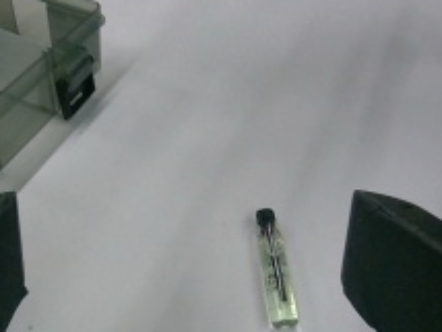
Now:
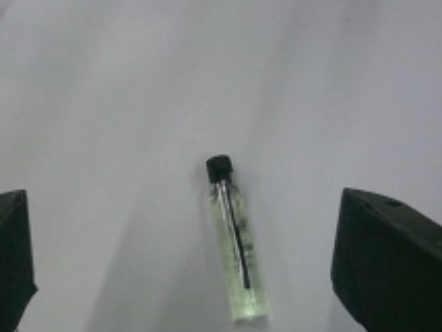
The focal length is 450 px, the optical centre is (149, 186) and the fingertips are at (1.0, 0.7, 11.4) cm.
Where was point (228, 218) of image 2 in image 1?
[270, 250]
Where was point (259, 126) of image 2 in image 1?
[296, 195]
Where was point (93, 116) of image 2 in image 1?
[171, 173]
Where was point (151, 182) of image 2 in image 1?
[212, 221]
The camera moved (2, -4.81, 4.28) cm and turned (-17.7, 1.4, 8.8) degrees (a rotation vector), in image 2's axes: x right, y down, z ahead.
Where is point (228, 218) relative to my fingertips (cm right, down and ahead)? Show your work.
In image 1: (270, 250)
Lens distortion: small
Corrected for the turn = (270, 250) rotated by (17.7, -1.4, -8.8) degrees = (257, 92)
Parallax in y = 92 - 218 = -126 px
Pixels from centre = 92 - 186 = -94 px
Depth = (focal length × move down - pixels from centre × move ahead) / parallax = (450 × (-4.81) - (-94) × 4.28) / (-126) = (-2164.5 - (-402.32)) / (-126) = -1762.18 / (-126) = 14.0 cm
Right of the camera = (x - centre x) × depth / focal length = (228 - 149) × 14.0 / 450 = 2.5 cm
Down from the camera = (y - centre y) × depth / focal length = (218 - 186) × 14.0 / 450 = 1.0 cm
From the fingertips = (right, down, depth) - fingertips = (2.5, 1.0, 14.0) - (1.0, 0.7, 11.4) = (1.5, 0.3, 2.6) cm
Between the fingers? no
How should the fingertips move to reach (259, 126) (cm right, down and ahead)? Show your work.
In image 1: (296, 195)
Lens distortion: small
Corrected for the turn = (296, 195) rotated by (17.7, -1.4, -8.8) degrees = (280, 30)
Parallax in y = 30 - 126 = -96 px
Pixels from centre = 30 - 186 = -156 px
Depth = (focal length × move down - pixels from centre × move ahead) / parallax = (450 × (-4.81) - (-156) × 4.28) / (-96) = (-2164.5 - (-667.68)) / (-96) = -1496.82 / (-96) = 15.6 cm
Right of the camera = (x - centre x) × depth / focal length = (259 - 149) × 15.6 / 450 = 3.8 cm
Down from the camera = (y - centre y) × depth / focal length = (126 - 186) × 15.6 / 450 = -2.1 cm
From the fingertips = (right, down, depth) - fingertips = (3.8, -2.1, 15.6) - (1.0, 0.7, 11.4) = (2.8, -2.8, 4.2) cm
Between the fingers? no
